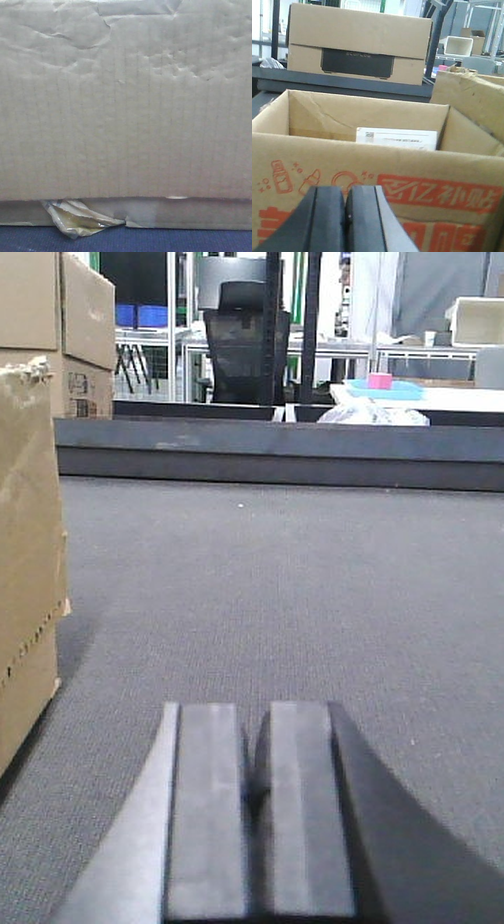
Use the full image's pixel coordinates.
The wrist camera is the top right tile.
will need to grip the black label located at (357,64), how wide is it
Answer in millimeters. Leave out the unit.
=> 71
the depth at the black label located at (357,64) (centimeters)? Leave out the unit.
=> 94
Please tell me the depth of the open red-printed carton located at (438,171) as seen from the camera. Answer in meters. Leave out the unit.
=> 0.20
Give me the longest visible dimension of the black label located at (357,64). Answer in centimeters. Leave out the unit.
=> 24
